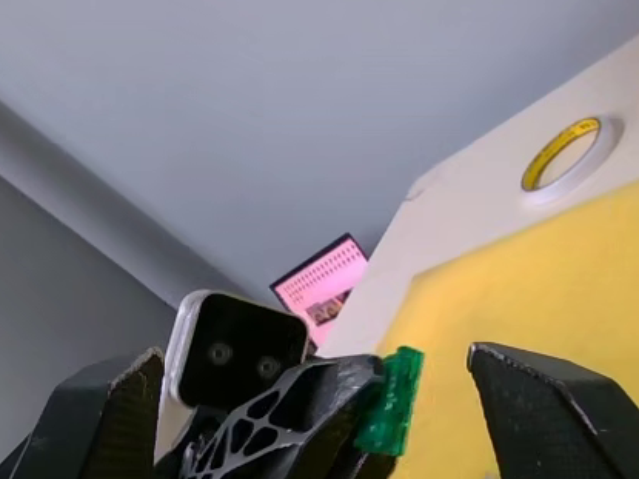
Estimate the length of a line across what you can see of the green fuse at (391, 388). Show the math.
Actual size ≈ 1.9 cm
Edges: (378, 453), (401, 346)
Size in pixels = sqrt((401 - 378)^2 + (453 - 346)^2) = 109 px
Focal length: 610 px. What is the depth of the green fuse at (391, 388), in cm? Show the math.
Distance from the camera = focal length * actual size / size in pixels = 610 * 1.9 / 109 = 10.6 cm
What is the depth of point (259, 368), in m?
0.21
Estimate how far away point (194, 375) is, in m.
0.20
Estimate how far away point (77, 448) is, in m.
0.07
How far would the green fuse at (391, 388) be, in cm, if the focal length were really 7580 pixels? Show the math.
Distance from the camera = focal length * actual size / size in pixels = 7580 * 1.9 / 109 = 132.1 cm
